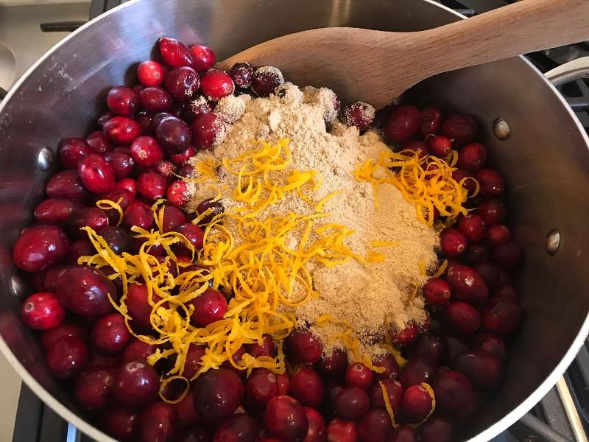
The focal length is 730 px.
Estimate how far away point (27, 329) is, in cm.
26.8
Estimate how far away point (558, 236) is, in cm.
29.9
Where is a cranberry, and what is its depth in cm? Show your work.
Pixel: (85, 291)
Opposite edges: (60, 277), (112, 306)
Apparent span = √((112 - 60)² + (306 - 277)²) = 60 px
Physical span ≈ 2.2 cm
Distance = focal length × physical span / apparent span = 730 × 2.2 / 60 = 26.8 cm
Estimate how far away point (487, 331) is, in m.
0.292
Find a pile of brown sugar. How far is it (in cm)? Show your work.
Pixel: (348, 209)
Opposite edges: (266, 99), (403, 326)
Apparent span = √((403 - 266)² + (326 - 99)²) = 265 px
Physical span ≈ 11.2 cm
Distance = focal length × physical span / apparent span = 730 × 11.2 / 265 = 30.9 cm
